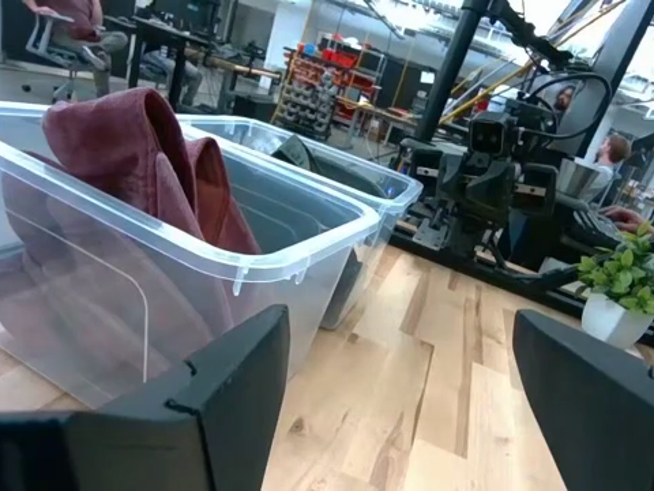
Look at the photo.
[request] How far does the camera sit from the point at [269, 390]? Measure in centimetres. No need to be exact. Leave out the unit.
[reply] 9
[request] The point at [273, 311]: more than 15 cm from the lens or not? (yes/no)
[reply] No.
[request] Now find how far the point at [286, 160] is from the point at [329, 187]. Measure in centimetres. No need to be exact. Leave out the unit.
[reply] 15
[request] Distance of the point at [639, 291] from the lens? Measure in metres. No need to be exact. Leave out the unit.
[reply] 0.55
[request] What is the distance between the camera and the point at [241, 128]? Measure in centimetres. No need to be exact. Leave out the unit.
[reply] 56
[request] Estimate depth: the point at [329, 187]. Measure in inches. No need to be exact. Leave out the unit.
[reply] 15
